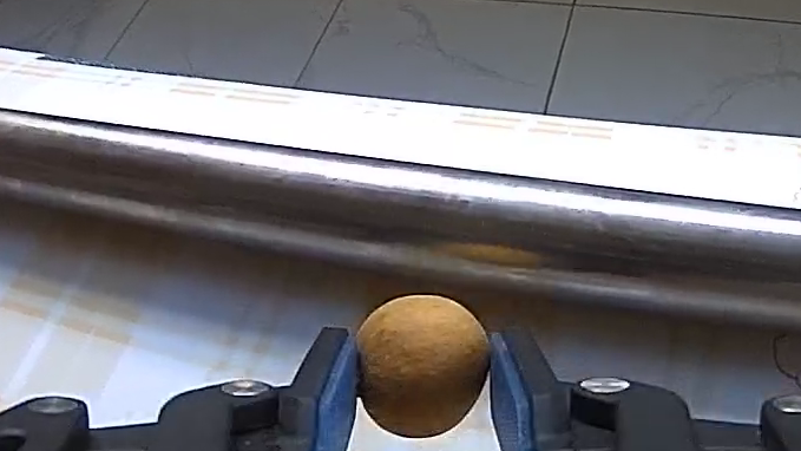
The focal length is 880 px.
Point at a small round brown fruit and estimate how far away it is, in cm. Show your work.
Position in the image: (422, 377)
Edges: (420, 294), (427, 437)
Apparent span = sqrt((427 - 420)^2 + (437 - 294)^2) = 143 px
True span: about 2.2 cm
Depth = focal length * true span / apparent span = 880 * 2.2 / 143 = 13.5 cm
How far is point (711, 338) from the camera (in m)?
0.19
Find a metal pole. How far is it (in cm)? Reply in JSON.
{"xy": [422, 207], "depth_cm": 20.3}
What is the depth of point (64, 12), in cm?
125.7
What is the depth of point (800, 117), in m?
0.88
